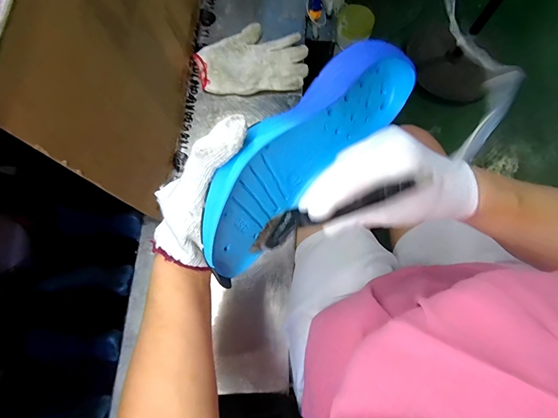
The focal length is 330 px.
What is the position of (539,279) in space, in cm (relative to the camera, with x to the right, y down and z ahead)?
(21.4, 5.8, 26.2)

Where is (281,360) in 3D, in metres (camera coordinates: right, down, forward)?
(0.004, 0.223, 0.479)

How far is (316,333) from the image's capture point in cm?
40.9

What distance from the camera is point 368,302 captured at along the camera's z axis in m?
0.384

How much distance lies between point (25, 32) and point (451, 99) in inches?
58.35

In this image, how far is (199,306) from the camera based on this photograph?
281 mm

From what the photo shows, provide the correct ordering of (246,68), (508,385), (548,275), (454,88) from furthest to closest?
(454,88)
(246,68)
(548,275)
(508,385)

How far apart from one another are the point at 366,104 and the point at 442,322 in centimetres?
20.1

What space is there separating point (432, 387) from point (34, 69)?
0.363 metres

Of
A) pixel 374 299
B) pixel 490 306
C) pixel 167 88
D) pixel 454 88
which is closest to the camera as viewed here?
pixel 490 306

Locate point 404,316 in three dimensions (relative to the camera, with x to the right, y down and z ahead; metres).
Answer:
(0.111, 0.094, 0.284)

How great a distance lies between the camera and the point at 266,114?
0.582 meters

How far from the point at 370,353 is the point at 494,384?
0.092 metres

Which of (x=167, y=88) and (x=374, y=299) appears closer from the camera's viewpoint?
(x=374, y=299)

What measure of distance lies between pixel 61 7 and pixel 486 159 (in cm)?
149.1

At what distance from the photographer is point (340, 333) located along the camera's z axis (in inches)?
14.95

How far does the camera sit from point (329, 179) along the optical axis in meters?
0.265

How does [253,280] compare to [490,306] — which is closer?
[490,306]

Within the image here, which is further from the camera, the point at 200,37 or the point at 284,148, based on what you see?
the point at 200,37

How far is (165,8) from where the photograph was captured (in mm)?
476

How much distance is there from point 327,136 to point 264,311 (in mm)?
312

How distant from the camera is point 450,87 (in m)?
1.351

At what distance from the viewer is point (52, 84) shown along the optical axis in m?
0.269
